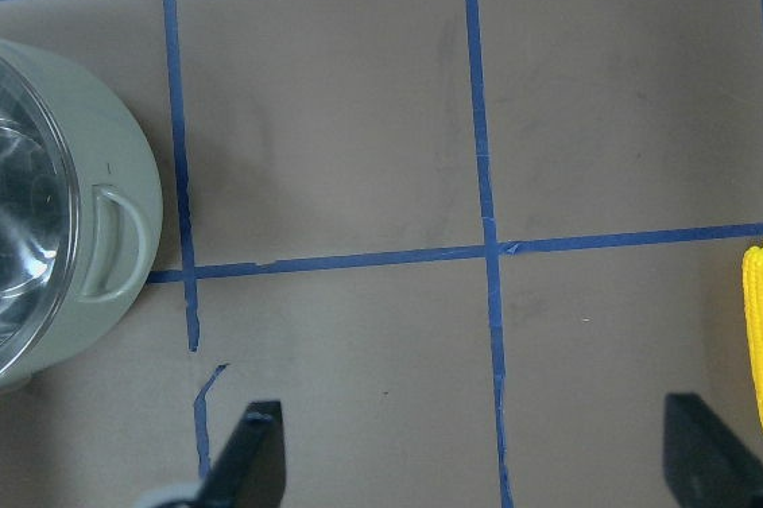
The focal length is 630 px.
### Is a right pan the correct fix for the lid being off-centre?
no

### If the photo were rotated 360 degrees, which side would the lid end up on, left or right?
left

